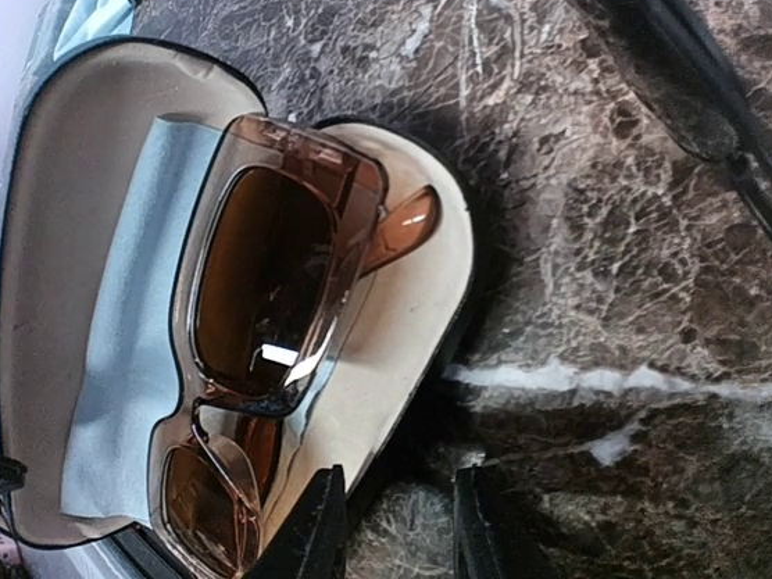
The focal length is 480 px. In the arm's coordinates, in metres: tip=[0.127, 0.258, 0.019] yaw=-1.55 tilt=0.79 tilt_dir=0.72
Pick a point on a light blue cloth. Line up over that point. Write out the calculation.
Light blue cloth: pixel (100, 13)
Where the gripper would land: (429, 471)
Gap right in the image ~ -0.233 m
Gap up in the image ~ 0.227 m
Image right, in the arm's axes = (cos(yaw), sin(yaw)) = (cos(-1.55), sin(-1.55)) = (0.021, -1.000)
Image up, in the arm's axes = (-sin(yaw), cos(yaw)) = (1.000, 0.021)
Move = gap right * image right + gap up * image up = -0.233 * (0.021, -1.000) + 0.227 * (1.000, 0.021) = (0.222, 0.238) m
New position = tip + move = (0.127, 0.258) + (0.222, 0.238) = (0.349, 0.496) m
Length of the move = sqrt(0.222**2 + 0.238**2) = 0.325 m
Lined up to begin with (within 0.02 m)? 0.325 >= 0.02, so no
